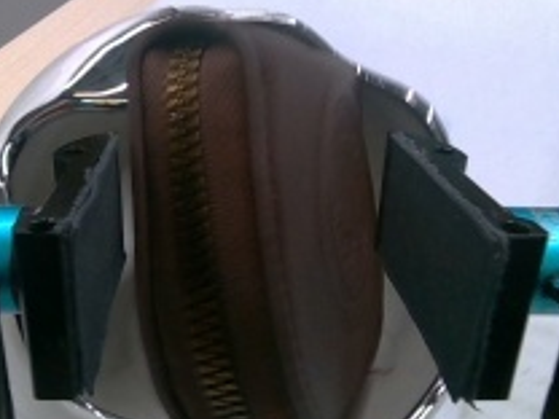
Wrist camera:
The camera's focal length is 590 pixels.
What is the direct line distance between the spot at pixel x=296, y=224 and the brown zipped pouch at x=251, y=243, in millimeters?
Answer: 16
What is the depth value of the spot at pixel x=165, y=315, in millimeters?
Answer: 101
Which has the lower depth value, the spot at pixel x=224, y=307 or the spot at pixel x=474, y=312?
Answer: spot at pixel x=474, y=312
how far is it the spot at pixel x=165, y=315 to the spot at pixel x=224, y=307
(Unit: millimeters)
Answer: 14
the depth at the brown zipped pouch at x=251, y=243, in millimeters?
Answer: 113
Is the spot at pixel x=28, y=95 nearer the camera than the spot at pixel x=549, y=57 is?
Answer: Yes
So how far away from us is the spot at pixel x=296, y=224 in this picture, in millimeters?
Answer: 100
